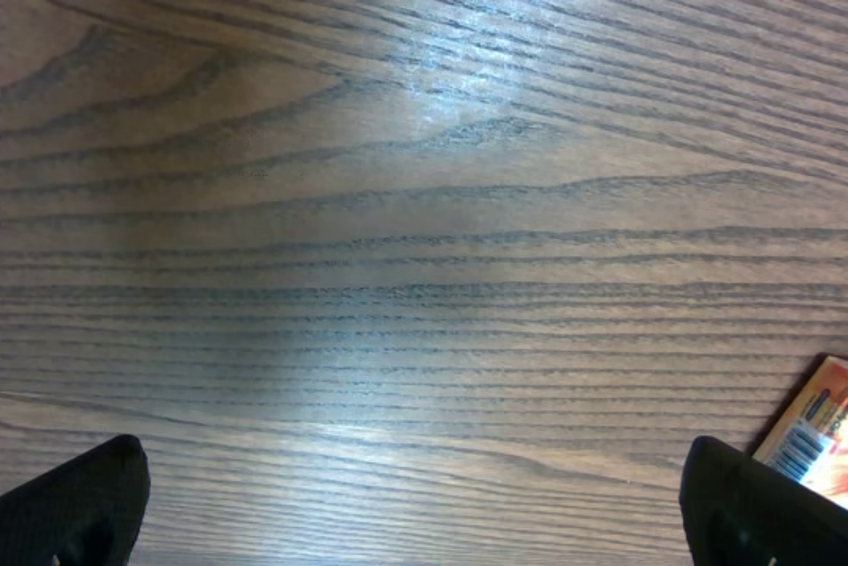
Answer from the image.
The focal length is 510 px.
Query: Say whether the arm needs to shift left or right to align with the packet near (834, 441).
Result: Right
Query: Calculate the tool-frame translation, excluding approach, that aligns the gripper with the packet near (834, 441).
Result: 16.5 centimetres right / 6.7 centimetres down
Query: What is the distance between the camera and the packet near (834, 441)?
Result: 19.3 centimetres
